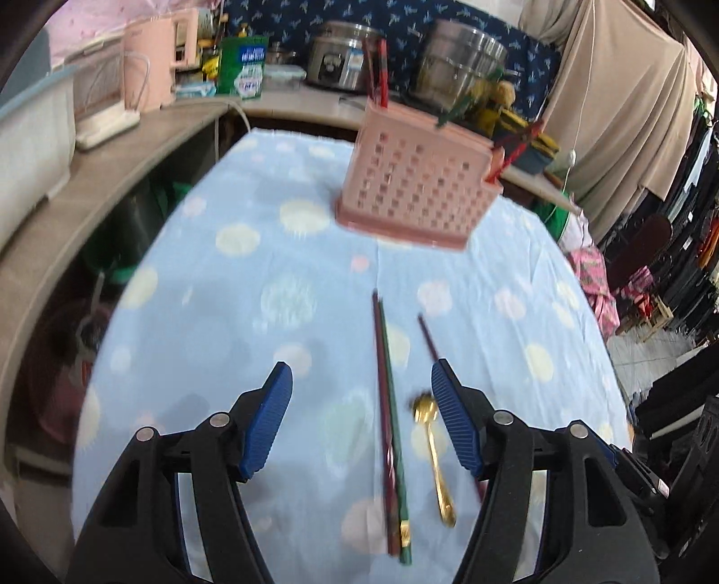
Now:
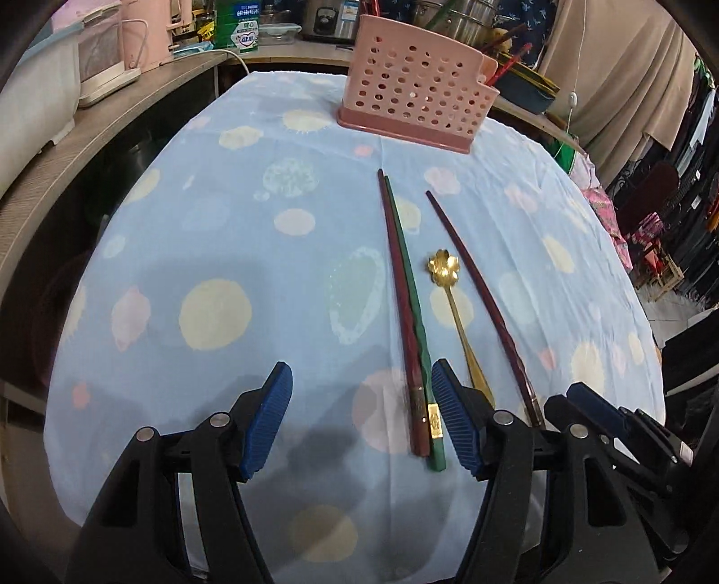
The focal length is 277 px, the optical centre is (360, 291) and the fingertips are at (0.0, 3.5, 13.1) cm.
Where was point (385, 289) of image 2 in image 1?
[372, 430]
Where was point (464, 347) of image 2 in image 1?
[435, 477]
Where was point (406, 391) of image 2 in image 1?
[384, 513]
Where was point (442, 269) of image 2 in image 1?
[423, 410]
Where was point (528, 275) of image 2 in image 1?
[504, 394]
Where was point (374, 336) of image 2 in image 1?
[361, 472]
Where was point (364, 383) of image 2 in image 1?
[350, 510]
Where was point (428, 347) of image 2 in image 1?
[405, 479]
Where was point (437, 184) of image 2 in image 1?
[429, 303]
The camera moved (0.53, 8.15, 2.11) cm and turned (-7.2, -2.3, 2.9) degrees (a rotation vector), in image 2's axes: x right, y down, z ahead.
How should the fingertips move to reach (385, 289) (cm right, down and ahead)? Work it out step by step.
Match in image 1: (372, 430)
Lens distortion: too large to triangulate
Depth ≈ 18.1 cm
Right of the camera = (x − centre x) × depth ÷ focal length = (385 − 360) × 18.1 ÷ 277 = 1.6 cm
Down from the camera = (y − centre y) × depth ÷ focal length = (289 − 291) × 18.1 ÷ 277 = -0.1 cm
From the fingertips = (right, down, depth) − fingertips = (1.6, -0.1, 18.1) − (0.0, 3.5, 13.1) = (1.6, -3.6, 5.0) cm
If I closed now, would that point be between the fingertips? no
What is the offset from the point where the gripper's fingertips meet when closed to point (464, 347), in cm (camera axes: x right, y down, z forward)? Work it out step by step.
Match in image 1: (435, 477)
Lens distortion: too large to triangulate
Depth ≈ 17.0 cm
Right of the camera ≈ 6.8 cm
Down from the camera ≈ 3.7 cm
From the fingertips = (right, down, depth) − fingertips = (6.8, 3.7, 17.0) − (0.0, 3.5, 13.1) = (6.8, 0.2, 3.9) cm
If I closed now, would that point be between the fingertips? no
